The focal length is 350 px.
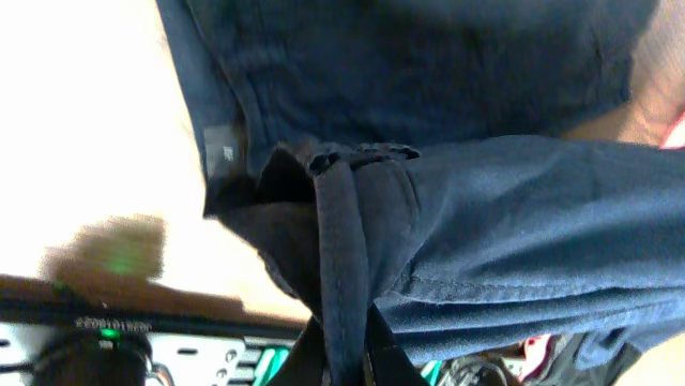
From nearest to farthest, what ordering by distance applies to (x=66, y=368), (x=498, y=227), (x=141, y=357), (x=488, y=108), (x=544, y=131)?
(x=498, y=227) < (x=66, y=368) < (x=141, y=357) < (x=488, y=108) < (x=544, y=131)

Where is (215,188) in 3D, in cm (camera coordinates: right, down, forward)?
(-9.1, -0.4, 24.3)

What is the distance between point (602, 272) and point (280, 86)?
9.36 inches

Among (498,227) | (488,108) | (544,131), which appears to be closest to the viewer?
(498,227)

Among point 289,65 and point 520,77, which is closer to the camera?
point 289,65

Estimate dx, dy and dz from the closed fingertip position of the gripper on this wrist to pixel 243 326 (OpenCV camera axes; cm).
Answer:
(-8.9, 8.3, 21.0)

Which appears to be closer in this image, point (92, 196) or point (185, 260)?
point (92, 196)

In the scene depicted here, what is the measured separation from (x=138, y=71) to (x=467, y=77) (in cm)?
25.8

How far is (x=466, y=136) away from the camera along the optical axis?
0.335m

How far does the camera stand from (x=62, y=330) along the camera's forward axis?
0.215 m

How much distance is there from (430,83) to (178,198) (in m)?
0.220

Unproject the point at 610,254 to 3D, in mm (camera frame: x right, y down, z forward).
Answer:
(166, 38, 214)

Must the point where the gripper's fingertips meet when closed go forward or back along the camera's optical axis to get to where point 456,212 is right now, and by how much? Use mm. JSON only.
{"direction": "forward", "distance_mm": 76}

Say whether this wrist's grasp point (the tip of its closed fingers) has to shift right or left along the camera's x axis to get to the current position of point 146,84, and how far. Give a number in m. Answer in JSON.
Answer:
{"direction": "left", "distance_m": 0.119}

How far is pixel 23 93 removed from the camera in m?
0.184

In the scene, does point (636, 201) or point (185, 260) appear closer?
point (636, 201)

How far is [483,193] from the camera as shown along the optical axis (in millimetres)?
180

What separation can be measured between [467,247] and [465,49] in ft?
0.676

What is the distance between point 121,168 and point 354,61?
174mm

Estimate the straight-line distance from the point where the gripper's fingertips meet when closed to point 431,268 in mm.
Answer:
77

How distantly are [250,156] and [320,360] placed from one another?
0.636ft

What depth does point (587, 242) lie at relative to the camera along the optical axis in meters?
0.209

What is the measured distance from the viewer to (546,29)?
1.104 feet

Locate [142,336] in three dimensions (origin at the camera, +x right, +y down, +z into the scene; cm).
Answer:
(-14.2, 10.0, 24.1)

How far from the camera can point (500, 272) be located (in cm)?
18.5

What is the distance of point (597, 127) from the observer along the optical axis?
437 mm

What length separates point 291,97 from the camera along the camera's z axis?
243 mm
